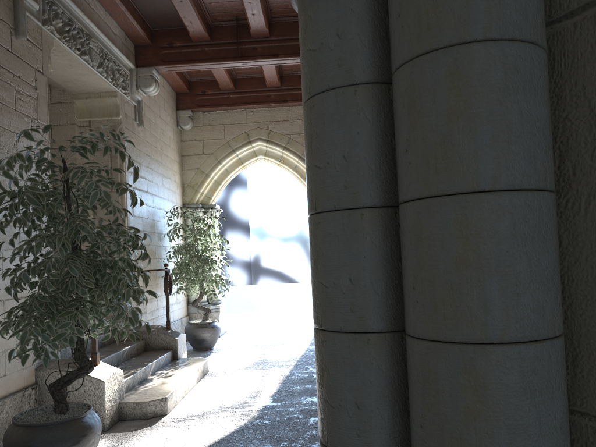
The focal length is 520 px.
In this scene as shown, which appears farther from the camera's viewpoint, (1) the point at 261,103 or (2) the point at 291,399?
(1) the point at 261,103

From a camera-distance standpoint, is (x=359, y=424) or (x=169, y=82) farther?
(x=169, y=82)

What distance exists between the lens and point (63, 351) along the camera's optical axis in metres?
3.67

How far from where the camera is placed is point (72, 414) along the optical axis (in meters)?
2.31

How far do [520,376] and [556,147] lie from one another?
41cm

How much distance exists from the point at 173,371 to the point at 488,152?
375 centimetres

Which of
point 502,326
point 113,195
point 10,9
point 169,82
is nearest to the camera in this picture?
point 502,326

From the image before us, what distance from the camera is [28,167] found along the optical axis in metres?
2.32

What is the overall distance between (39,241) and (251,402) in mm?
1940

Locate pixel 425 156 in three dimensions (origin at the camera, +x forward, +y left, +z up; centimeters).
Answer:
(83, -21, 15)

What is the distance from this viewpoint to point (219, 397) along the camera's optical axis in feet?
12.1

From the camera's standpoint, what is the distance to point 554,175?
0.85 metres

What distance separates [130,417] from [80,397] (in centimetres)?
36

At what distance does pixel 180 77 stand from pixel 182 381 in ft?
12.7

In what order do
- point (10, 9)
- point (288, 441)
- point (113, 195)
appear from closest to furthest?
point (288, 441)
point (10, 9)
point (113, 195)

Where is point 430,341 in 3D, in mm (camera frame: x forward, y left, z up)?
(836, -215, -153)

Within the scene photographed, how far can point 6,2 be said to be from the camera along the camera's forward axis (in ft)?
9.72

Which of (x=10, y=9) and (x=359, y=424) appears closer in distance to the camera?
(x=359, y=424)

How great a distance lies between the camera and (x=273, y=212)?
28.0 ft

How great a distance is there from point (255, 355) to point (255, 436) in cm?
244

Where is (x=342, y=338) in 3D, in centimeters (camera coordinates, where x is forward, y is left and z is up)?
(98, -8, -17)

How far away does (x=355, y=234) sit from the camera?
0.96 meters

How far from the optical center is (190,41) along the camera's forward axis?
16.7ft
